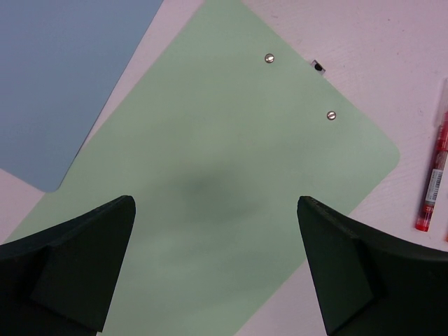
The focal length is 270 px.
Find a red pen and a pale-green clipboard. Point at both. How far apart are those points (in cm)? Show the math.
Red pen: at (437, 160), depth ≈ 24.6 cm
Pale-green clipboard: at (217, 143), depth ≈ 24.5 cm
Difference in the image plane ≈ 20.1 cm
Depth difference = 24.6 - 24.5 = 0.1 cm
Total distance = sqrt(difference in the image plane^2 + depth difference^2) = sqrt(20.1^2 + 0.1^2) = 20.1 cm
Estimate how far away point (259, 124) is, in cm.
24.4
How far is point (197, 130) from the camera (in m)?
0.24
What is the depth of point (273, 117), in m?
0.24
